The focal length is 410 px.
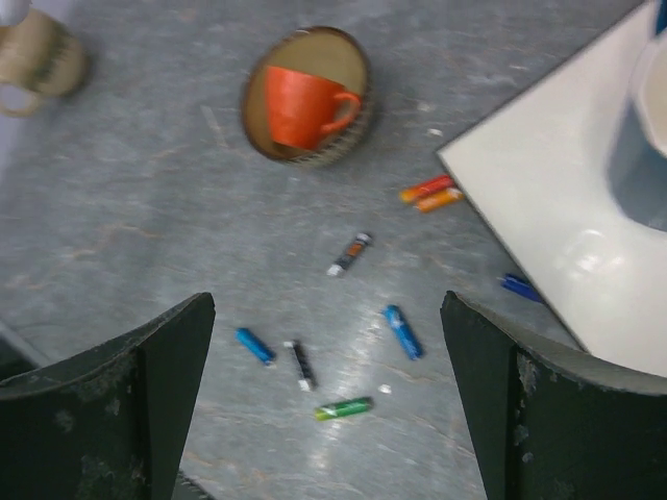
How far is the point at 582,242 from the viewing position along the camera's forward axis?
259mm

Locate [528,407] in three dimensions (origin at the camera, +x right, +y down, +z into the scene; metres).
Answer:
(0.042, 0.034, 0.086)

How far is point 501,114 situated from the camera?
0.286 metres

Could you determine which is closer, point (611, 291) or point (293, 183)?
point (611, 291)

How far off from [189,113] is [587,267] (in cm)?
40.5

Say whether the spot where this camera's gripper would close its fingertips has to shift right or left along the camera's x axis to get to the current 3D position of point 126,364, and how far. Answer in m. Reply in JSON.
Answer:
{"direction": "left", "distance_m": 0.042}

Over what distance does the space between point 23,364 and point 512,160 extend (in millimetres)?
557

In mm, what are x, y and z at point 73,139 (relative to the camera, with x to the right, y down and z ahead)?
(-338, -146, 528)

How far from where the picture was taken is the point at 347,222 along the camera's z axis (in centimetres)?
34.1

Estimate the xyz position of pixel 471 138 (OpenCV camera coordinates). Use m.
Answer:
(0.100, -0.080, 0.289)

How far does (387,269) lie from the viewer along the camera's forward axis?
319 mm

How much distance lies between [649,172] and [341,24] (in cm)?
30.4

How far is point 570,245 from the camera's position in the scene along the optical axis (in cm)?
26.1

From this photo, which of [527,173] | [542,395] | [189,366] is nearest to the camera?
[542,395]

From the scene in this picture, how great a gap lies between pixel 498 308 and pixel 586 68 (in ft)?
0.569

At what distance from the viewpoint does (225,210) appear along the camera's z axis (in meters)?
0.398

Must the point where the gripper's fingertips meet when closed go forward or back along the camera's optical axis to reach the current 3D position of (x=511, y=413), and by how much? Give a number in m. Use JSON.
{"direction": "back", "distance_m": 0.055}

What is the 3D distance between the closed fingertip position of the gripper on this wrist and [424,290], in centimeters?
17.1

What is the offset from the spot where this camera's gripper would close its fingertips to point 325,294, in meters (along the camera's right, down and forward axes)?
(-0.003, 0.018, 0.188)

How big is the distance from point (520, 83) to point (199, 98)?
0.321 meters

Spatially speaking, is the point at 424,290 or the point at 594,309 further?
the point at 424,290

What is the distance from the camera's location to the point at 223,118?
1.387ft

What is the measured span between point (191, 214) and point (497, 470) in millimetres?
376

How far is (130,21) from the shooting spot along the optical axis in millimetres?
525

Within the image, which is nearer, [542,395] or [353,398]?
[542,395]

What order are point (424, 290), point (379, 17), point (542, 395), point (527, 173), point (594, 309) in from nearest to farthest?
point (542, 395), point (594, 309), point (527, 173), point (424, 290), point (379, 17)

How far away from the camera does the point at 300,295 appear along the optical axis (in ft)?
1.136
